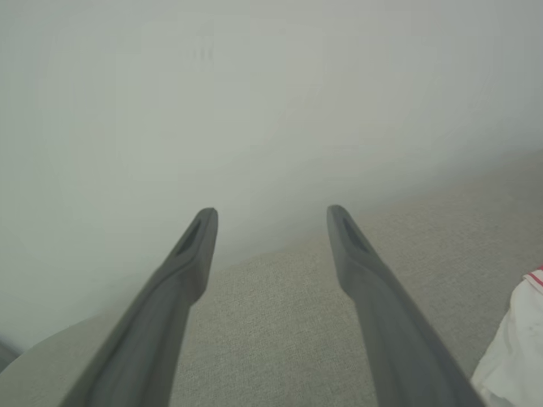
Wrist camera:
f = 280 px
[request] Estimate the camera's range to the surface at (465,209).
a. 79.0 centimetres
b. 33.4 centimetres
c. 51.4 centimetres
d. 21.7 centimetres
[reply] b. 33.4 centimetres
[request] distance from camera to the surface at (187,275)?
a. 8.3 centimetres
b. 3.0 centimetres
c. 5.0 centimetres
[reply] a. 8.3 centimetres
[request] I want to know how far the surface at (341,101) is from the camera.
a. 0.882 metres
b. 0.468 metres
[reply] b. 0.468 metres
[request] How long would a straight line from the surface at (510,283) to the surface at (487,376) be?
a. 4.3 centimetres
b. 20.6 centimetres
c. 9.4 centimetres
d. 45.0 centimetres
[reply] c. 9.4 centimetres
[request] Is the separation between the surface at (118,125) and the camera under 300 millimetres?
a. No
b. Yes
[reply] a. No
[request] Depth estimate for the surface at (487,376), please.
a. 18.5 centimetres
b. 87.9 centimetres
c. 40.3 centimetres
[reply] a. 18.5 centimetres
